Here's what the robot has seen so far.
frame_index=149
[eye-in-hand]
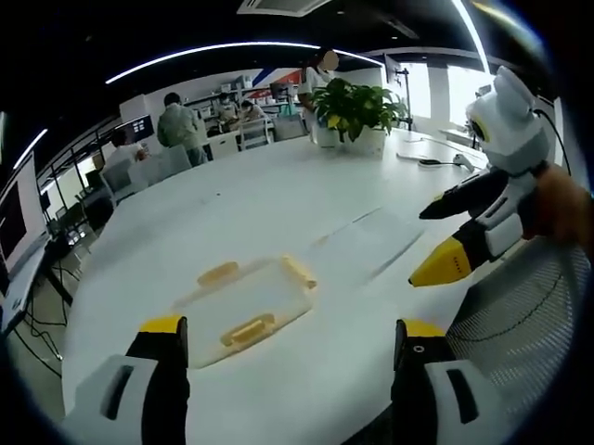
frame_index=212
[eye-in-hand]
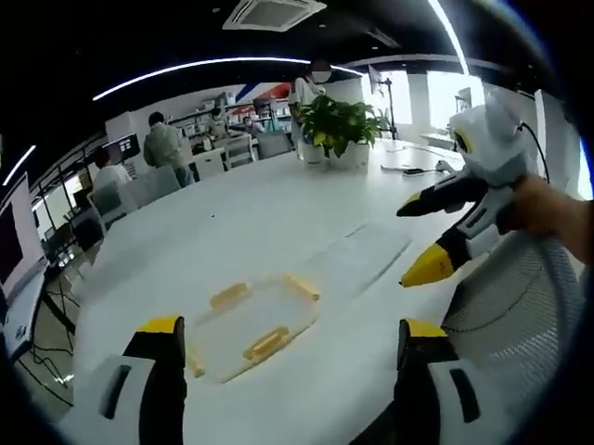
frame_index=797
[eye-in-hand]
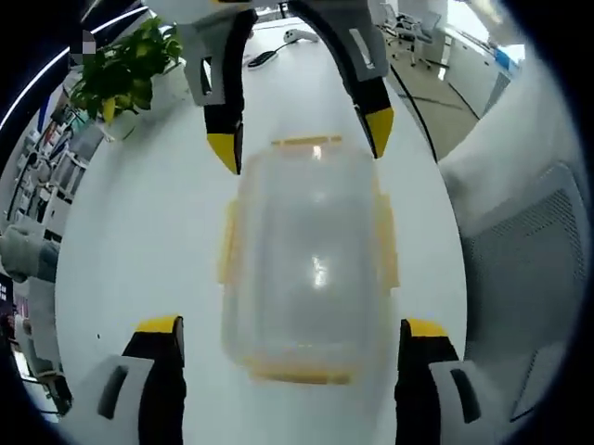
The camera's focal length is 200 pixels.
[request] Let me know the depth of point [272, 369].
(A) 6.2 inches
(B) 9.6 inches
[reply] (A)
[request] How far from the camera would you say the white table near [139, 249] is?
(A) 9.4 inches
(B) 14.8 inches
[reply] (A)
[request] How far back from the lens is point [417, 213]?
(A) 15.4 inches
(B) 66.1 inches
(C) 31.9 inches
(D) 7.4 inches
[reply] (D)
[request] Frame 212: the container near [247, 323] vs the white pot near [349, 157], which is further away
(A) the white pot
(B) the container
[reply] (A)
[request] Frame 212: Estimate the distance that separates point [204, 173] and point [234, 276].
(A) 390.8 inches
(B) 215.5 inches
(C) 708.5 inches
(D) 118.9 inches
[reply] (D)
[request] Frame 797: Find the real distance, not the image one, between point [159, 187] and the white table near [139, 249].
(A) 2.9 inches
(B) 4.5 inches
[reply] (B)
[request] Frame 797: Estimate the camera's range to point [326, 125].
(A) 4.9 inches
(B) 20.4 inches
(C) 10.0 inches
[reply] (C)
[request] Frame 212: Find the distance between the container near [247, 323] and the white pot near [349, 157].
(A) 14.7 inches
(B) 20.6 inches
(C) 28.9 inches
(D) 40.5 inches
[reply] (C)
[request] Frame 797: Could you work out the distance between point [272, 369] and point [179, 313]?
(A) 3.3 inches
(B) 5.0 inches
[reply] (B)
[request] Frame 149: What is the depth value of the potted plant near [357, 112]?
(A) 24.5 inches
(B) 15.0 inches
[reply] (A)
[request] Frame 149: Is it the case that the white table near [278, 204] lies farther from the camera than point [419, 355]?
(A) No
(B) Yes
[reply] (B)
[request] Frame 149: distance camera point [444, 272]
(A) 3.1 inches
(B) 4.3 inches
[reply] (B)
